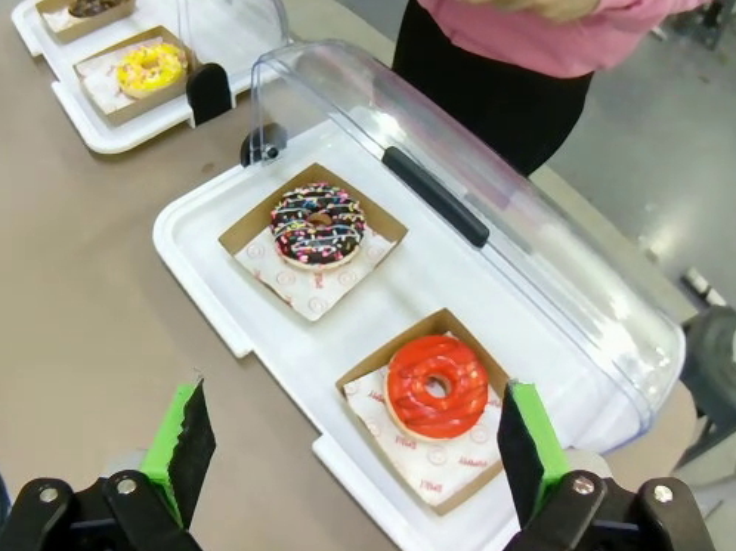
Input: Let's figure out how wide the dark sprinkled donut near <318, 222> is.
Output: approximately 3.6 in
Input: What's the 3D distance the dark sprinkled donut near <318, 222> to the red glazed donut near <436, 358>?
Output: approximately 6.8 in
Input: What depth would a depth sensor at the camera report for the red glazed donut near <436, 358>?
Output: approximately 17.8 in
